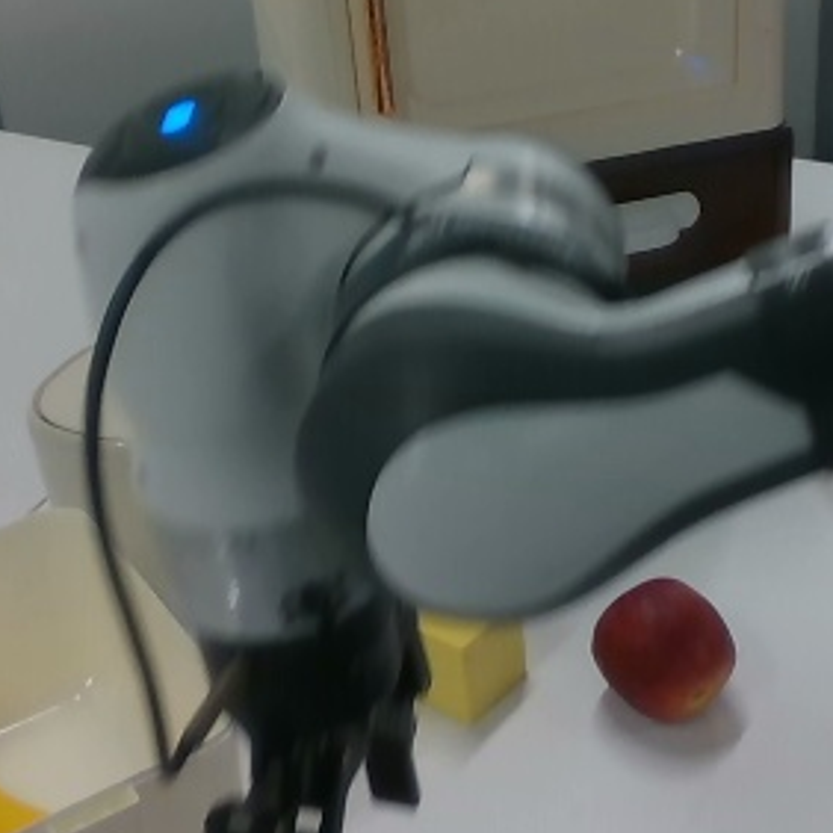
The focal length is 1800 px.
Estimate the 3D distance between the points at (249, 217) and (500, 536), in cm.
13.2
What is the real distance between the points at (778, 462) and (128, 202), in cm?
20.8
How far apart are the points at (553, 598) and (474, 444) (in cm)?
5.8
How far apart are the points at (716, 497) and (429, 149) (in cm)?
15.4
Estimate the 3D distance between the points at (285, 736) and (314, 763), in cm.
2.5
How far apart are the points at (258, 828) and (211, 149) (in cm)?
25.2
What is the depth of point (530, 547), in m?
0.490
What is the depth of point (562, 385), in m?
0.480
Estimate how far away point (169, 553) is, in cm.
61.9
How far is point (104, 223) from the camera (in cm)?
55.4
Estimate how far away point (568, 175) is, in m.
0.591
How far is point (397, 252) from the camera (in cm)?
54.8
